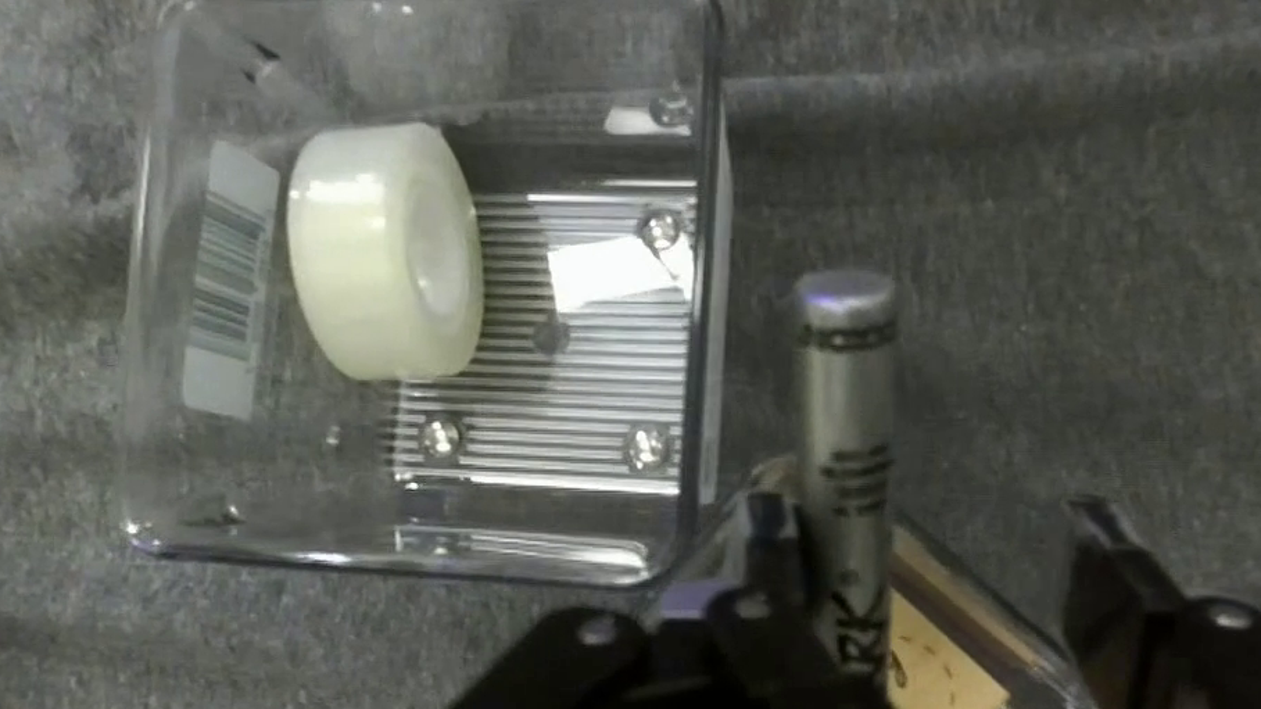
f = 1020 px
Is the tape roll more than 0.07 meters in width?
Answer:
no
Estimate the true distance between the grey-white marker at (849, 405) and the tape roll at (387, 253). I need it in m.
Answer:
0.107 meters
